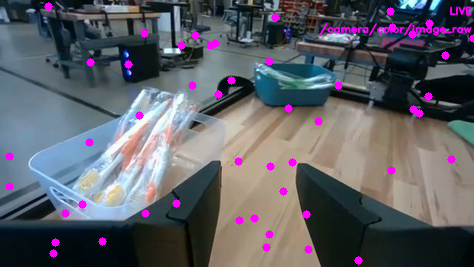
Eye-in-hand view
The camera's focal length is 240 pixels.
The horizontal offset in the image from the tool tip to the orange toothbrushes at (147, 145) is 12 centimetres left.
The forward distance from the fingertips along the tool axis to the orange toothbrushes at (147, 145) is 16 centimetres.
